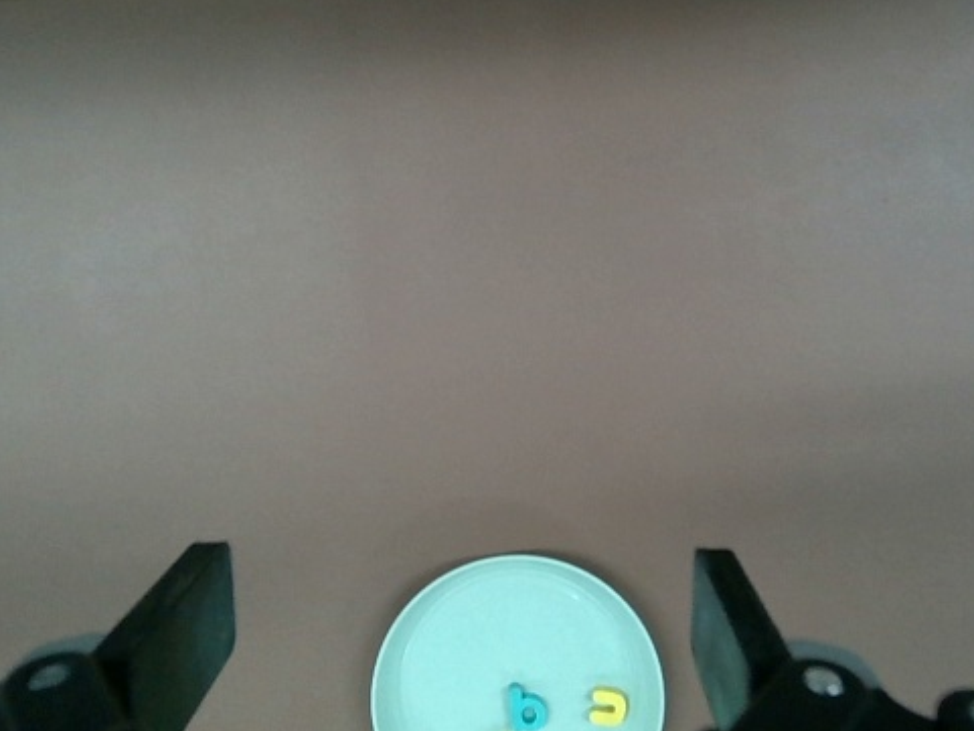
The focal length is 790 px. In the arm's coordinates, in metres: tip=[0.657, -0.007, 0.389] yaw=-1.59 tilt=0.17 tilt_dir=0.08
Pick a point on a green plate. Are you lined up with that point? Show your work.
Green plate: pixel (497, 661)
Going straight down, the gripper lands at: (511, 394)
Offset right in the image ≈ -0.013 m
Offset up in the image ≈ -0.187 m
Image right, in the arm's axes = (cos(yaw), sin(yaw)) = (cos(-1.59), sin(-1.59)) = (-0.019, -1.000)
Image up, in the arm's axes = (-sin(yaw), cos(yaw)) = (1.000, -0.019)
Move = offset right · image right + offset up · image up = -0.013 · (-0.019, -1.000) + (-0.187) · (1.000, -0.019) = (-0.187, 0.017) m
New position = tip + move = (0.657, -0.007) + (-0.187, 0.017) = (0.470, 0.010) m
Distance to move = √((-0.187)² + 0.017²) = 0.188 m
Lined up (within 0.02 m)? 0.188 ≥ 0.02, so no
